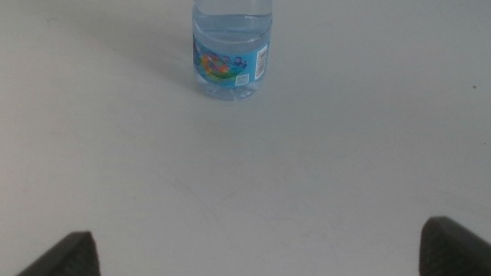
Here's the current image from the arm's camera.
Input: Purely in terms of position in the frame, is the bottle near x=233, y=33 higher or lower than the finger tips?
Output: Higher
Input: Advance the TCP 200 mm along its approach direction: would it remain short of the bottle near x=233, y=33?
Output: Yes
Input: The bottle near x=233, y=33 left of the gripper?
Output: Yes
